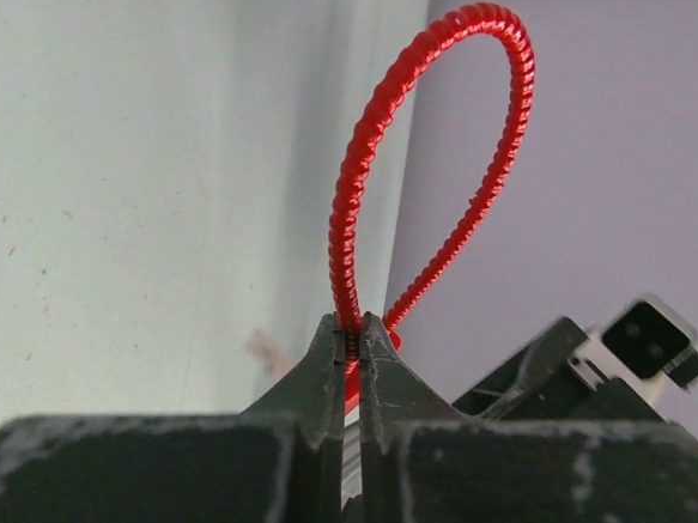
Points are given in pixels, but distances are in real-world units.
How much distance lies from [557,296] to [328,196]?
0.385 meters

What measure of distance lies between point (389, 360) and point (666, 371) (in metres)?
0.288

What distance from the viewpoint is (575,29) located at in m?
0.758

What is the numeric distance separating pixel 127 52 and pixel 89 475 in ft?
1.141

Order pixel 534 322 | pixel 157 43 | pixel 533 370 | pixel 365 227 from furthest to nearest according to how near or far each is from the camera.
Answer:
pixel 534 322
pixel 365 227
pixel 157 43
pixel 533 370

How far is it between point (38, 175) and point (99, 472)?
30.2 centimetres

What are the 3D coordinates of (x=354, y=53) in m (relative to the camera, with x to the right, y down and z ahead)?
(0.007, -0.243, 0.601)

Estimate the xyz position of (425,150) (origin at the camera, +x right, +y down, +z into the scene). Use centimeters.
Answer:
(12.3, -17.8, 82.1)

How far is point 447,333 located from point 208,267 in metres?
0.484

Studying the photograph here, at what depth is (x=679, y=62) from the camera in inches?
27.47

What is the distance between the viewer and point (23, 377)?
0.294 m

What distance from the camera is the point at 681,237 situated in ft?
2.247

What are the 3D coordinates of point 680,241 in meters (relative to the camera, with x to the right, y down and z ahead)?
(0.452, -0.028, 0.686)

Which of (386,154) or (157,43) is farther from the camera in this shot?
(386,154)

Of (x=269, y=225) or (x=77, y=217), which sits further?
(x=269, y=225)

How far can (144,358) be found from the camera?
37.4 centimetres

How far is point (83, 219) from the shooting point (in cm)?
31.4

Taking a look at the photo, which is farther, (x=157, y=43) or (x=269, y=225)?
(x=269, y=225)

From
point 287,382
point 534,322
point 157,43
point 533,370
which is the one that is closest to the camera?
point 287,382

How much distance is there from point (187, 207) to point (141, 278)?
0.064 metres

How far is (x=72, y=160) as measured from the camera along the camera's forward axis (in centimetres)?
30.2

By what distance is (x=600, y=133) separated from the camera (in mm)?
735

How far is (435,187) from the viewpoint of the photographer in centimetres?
82.3
